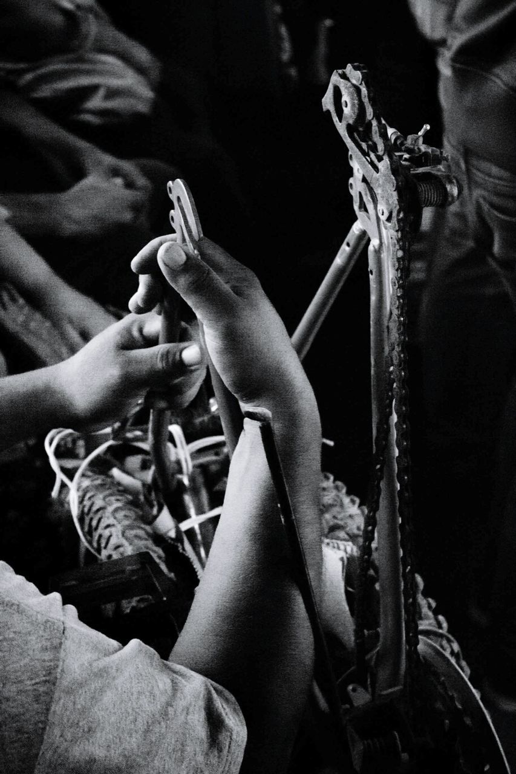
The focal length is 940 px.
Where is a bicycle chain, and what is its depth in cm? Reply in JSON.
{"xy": [394, 362], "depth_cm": 69.7}
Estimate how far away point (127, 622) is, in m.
0.820
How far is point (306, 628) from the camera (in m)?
0.697
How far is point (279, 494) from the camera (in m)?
0.659
